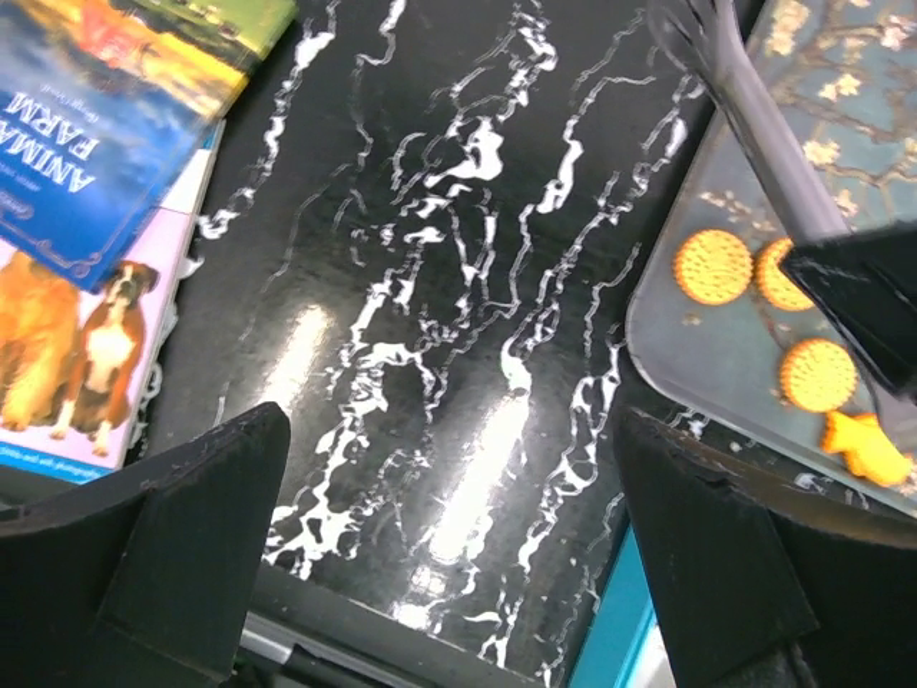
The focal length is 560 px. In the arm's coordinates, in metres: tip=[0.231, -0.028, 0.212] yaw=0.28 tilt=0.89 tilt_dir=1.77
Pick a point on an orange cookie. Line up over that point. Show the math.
Orange cookie: at (714, 258)
Going straight down, the gripper lands at: (424, 385)
Error right in the image ≈ 0.182 m
Error up in the image ≈ 0.082 m
Image right, in the arm's axes = (cos(yaw), sin(yaw)) = (cos(0.28), sin(0.28)) = (0.961, 0.276)
Image up, in the arm's axes = (-sin(yaw), cos(yaw)) = (-0.276, 0.961)
Move = error right × image right + error up × image up = 0.182 × (0.961, 0.276) + 0.082 × (-0.276, 0.961) = (0.152, 0.129) m
New position = tip + move = (0.231, -0.028) + (0.152, 0.129) = (0.383, 0.101) m
Distance to move = √(0.152² + 0.129²) = 0.199 m
Lined up to begin with (within 0.02 m)? 0.199 ≥ 0.02, so no
